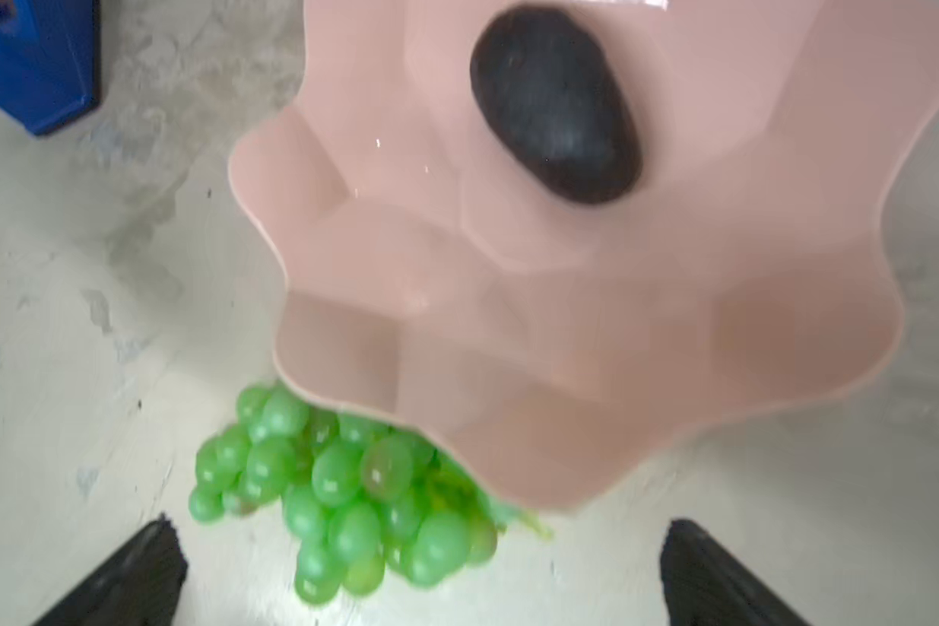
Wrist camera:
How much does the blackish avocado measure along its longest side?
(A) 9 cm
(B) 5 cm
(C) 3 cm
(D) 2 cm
(A)

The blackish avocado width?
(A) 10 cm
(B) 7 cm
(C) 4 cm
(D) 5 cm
(D)

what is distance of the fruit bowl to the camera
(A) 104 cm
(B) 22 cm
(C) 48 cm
(B)

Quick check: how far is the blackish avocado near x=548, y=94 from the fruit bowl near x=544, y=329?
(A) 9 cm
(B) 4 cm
(A)

